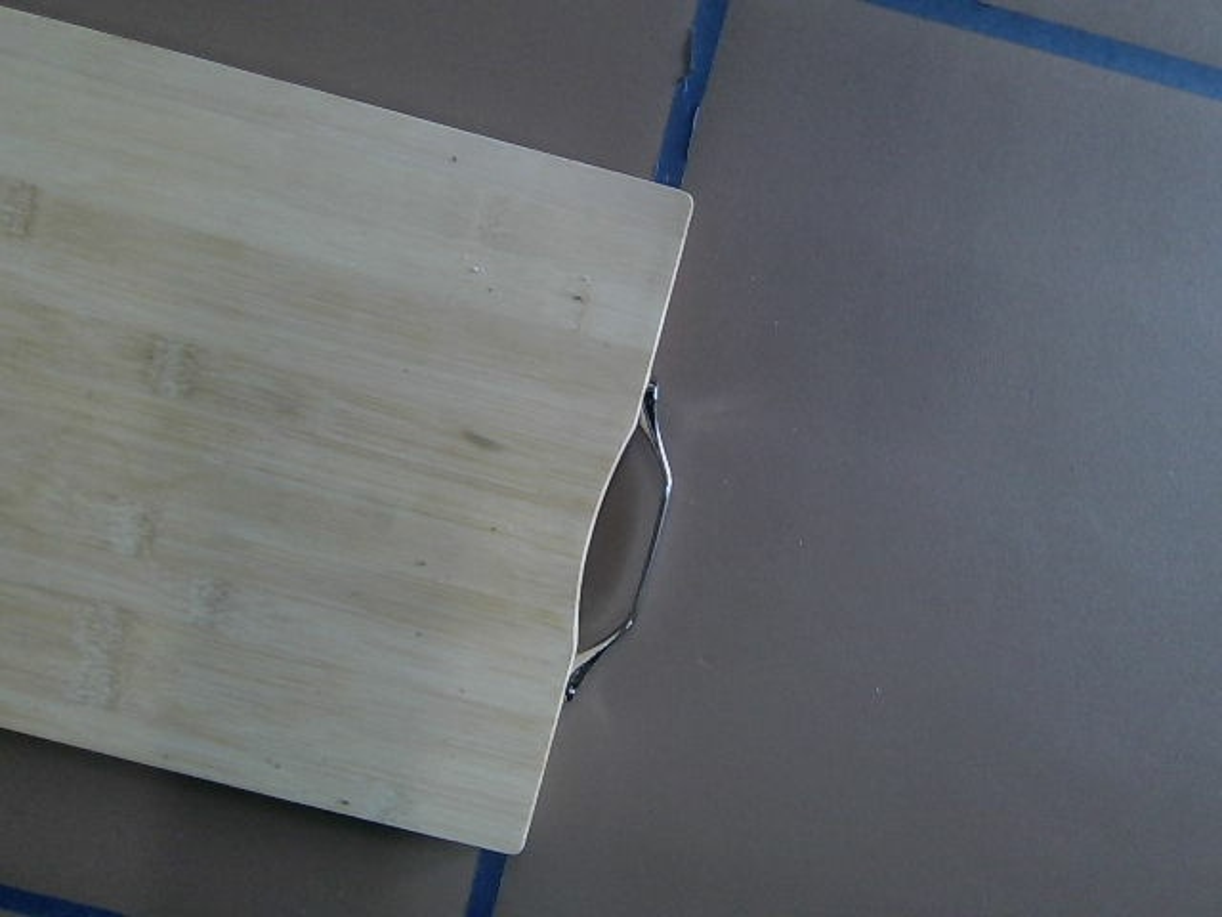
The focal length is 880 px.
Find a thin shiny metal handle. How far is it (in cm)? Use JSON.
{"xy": [646, 421], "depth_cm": 31.4}
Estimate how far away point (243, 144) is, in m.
0.294
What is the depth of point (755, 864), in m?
0.332
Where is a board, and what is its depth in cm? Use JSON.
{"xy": [329, 342], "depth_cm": 29.9}
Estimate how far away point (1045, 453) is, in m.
0.319
